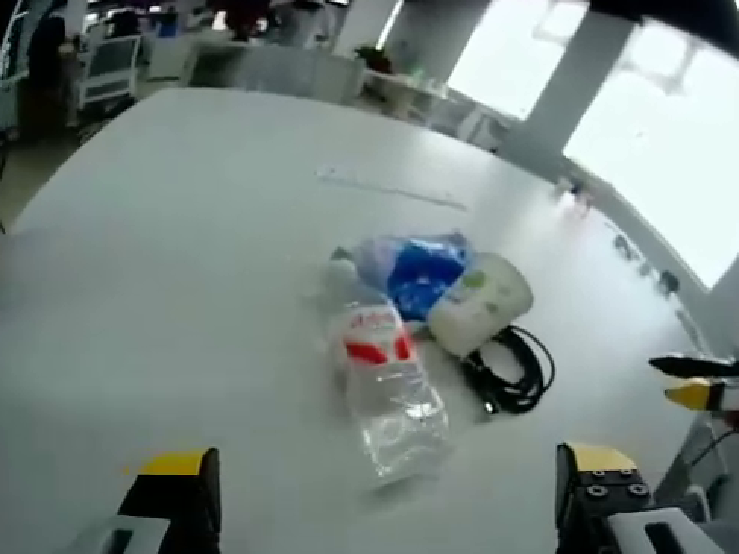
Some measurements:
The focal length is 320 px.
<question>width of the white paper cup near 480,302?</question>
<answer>5.8 cm</answer>
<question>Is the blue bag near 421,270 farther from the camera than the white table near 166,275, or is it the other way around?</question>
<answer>the blue bag</answer>
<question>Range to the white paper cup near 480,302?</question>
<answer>25.9 cm</answer>
